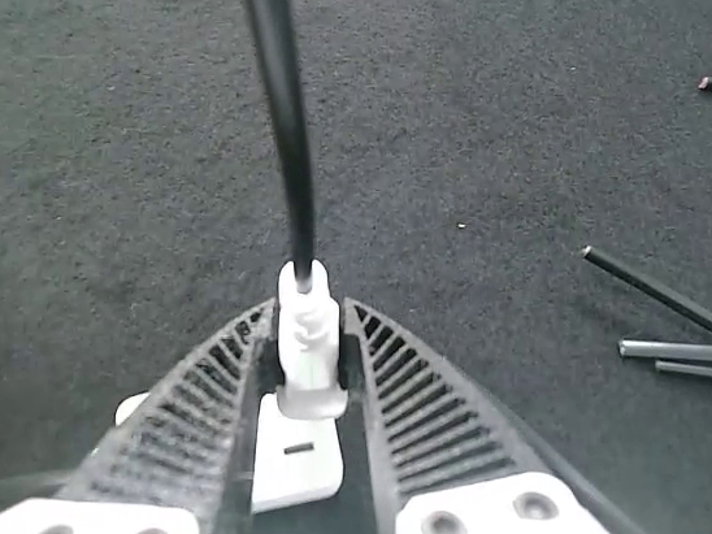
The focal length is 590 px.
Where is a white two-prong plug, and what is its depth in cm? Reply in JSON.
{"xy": [304, 355], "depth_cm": 12.0}
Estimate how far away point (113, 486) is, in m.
0.081
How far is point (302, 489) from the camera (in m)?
0.141
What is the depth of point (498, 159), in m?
0.202
